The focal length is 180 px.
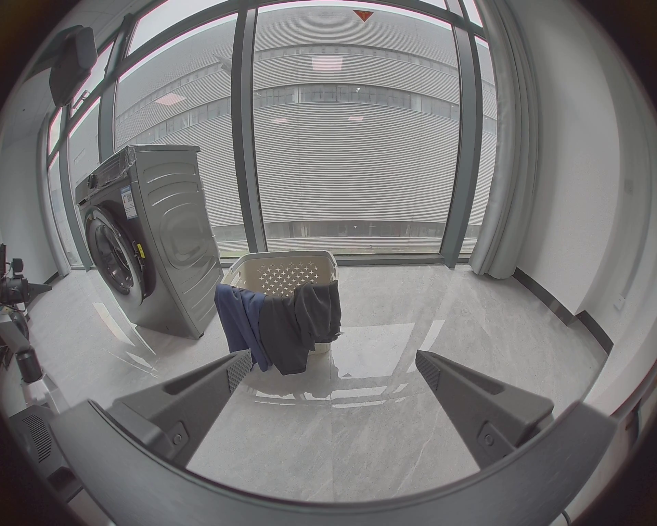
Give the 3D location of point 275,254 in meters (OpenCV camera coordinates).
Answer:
(-0.219, -0.035, 0.713)

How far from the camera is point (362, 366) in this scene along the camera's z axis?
2.055ft

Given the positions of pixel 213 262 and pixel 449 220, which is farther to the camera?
pixel 449 220

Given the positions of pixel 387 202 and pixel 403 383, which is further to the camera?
pixel 387 202

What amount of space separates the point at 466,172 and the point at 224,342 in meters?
1.77

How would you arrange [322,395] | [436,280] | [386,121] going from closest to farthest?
1. [322,395]
2. [386,121]
3. [436,280]

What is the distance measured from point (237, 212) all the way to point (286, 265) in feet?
2.44

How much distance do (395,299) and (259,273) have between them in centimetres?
74.3

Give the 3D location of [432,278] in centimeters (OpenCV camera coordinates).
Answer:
(73.4, 11.0, 115.8)

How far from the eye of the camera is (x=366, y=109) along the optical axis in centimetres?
89.8

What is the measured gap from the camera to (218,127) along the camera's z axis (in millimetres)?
874

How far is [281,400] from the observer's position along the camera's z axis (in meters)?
0.51

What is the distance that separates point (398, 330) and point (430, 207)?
0.97m

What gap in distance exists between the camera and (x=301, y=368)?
547 mm

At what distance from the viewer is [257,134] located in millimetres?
951

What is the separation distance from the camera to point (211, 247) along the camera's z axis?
2.736 feet

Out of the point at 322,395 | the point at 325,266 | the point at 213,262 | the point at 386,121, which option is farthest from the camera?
the point at 386,121

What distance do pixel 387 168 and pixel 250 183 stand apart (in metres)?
0.90

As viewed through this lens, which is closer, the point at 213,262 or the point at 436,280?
the point at 213,262

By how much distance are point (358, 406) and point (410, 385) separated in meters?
0.21

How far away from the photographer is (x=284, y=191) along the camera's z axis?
114.7 centimetres

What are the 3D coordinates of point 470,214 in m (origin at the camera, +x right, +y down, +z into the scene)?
(1.030, -0.351, 1.063)

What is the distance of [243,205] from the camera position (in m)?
1.02
